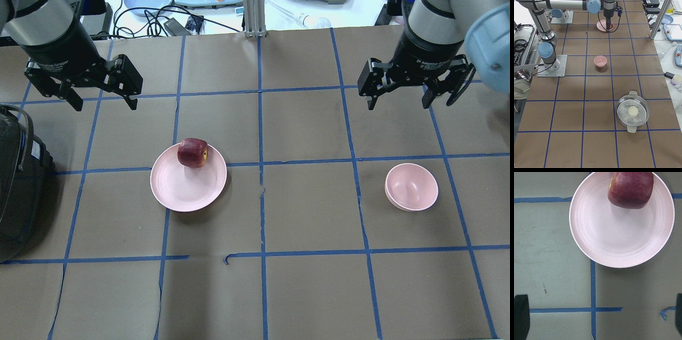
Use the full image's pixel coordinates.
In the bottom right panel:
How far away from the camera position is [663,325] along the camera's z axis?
1.832ft

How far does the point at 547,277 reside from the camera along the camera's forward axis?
0.516m

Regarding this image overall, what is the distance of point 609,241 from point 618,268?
0.211ft

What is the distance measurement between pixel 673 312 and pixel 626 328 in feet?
0.354

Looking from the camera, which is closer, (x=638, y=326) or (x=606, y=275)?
(x=606, y=275)

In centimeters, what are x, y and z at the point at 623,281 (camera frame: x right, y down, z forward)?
(5.4, 5.4, 52.5)

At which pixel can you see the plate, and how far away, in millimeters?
[622, 237], 491 millimeters

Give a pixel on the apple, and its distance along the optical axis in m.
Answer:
(630, 186), 0.391 m

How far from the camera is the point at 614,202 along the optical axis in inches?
16.56

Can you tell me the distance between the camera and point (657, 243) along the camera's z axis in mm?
486

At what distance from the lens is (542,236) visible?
1.610 feet

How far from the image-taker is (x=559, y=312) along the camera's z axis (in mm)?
540

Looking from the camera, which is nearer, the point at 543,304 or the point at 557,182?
the point at 557,182

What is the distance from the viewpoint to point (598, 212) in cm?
47.4

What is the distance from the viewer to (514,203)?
0.470m

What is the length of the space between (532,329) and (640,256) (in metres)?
0.290

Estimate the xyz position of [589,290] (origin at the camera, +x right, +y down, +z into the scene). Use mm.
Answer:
(-18, 72, 528)

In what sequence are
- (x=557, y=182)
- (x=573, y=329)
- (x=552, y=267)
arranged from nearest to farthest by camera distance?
(x=557, y=182), (x=552, y=267), (x=573, y=329)

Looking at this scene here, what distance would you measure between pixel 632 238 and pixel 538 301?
24.1 cm
